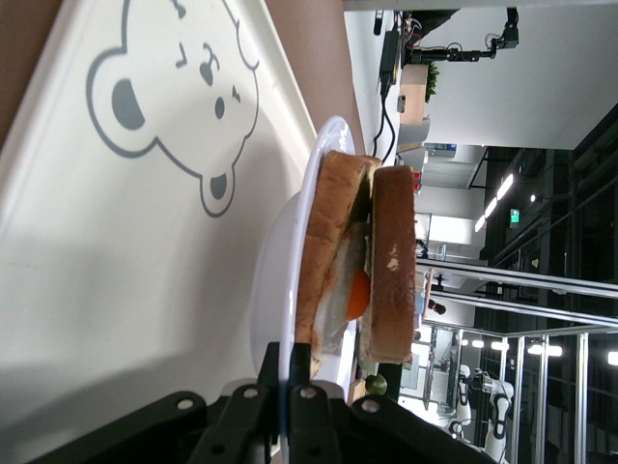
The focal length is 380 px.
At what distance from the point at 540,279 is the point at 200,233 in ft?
4.567

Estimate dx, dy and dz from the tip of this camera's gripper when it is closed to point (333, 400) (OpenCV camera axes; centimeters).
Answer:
(1.7, -0.8, -4.2)

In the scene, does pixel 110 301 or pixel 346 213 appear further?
pixel 346 213

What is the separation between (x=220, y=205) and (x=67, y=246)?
0.094m

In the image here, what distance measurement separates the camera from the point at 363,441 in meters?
0.106

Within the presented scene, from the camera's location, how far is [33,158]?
0.100 metres

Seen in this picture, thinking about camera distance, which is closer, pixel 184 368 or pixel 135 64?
pixel 135 64

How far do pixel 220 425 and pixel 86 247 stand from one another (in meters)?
0.071

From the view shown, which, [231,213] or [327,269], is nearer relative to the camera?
[327,269]

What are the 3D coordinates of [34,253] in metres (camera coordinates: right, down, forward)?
(-0.078, 0.005, 0.104)

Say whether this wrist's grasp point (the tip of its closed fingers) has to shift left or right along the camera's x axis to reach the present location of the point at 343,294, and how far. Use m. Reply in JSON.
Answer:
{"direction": "right", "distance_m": 0.025}

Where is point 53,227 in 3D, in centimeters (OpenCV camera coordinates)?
(-7.6, -0.3, 10.9)

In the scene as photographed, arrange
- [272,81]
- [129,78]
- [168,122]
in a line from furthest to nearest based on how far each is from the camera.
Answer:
[272,81], [168,122], [129,78]

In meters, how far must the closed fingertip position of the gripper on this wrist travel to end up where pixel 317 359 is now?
0.015

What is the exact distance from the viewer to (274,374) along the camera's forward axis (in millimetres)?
135

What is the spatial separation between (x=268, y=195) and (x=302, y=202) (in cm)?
11.4

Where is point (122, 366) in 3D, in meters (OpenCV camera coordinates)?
(-0.073, 0.050, 0.143)

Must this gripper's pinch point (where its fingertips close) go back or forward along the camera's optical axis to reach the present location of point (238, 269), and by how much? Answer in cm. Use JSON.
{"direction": "forward", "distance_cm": 6.8}

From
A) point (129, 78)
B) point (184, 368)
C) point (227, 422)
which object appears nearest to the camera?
point (227, 422)

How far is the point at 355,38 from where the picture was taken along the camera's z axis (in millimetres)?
516

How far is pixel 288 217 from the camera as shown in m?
0.175

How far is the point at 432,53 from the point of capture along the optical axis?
1.306m

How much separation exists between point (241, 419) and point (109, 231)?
7.7 cm

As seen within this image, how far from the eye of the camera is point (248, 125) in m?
0.221

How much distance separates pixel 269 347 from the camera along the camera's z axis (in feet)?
0.507

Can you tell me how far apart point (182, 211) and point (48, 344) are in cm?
7.5

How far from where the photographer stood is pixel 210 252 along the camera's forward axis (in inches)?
7.81
